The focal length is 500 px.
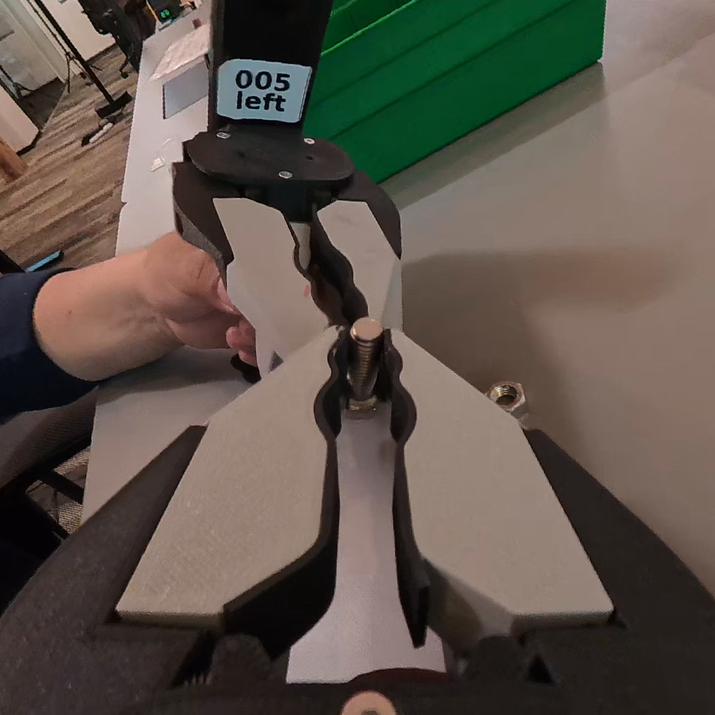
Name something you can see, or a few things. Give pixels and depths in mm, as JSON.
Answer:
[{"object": "bolt", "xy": [363, 365], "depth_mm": 142}, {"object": "green bin", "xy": [467, 43], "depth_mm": 351}]

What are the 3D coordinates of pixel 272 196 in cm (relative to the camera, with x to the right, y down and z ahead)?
(-3.6, -6.7, 21.6)

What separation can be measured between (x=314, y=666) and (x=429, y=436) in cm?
13.8

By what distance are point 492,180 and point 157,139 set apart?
1.950 feet

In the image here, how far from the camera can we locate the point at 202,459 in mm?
88

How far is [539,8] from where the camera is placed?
0.351m

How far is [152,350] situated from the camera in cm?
35.2

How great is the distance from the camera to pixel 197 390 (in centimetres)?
32.1

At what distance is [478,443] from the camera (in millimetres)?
91

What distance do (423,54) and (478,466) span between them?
343 mm

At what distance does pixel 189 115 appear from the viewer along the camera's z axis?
2.529ft

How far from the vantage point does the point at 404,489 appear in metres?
0.081

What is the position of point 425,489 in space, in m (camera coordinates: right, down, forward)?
(0.011, 0.022, 0.081)

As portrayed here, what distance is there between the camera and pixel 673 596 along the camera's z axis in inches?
2.51
